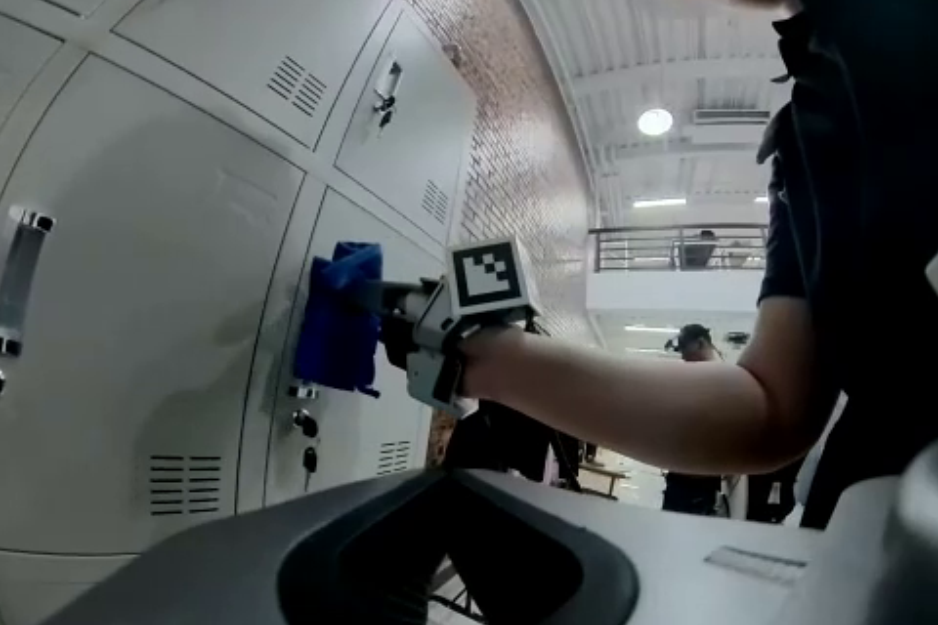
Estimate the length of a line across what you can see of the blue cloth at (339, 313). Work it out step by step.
Physical size ≈ 15.7 cm
Opposite edges: (335, 387), (344, 243)
Apparent size = sqrt((344 - 335)^2 + (387 - 243)^2) = 144 px
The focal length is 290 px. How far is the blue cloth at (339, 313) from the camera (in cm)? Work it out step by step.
Depth = focal length * physical size / apparent size = 290 * 15.7 / 144 = 31.6 cm
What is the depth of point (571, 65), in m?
3.01
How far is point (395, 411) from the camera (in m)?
0.44
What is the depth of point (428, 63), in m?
0.47
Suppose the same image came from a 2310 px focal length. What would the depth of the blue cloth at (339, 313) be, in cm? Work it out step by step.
Depth = focal length * physical size / apparent size = 2310 * 15.7 / 144 = 251.9 cm
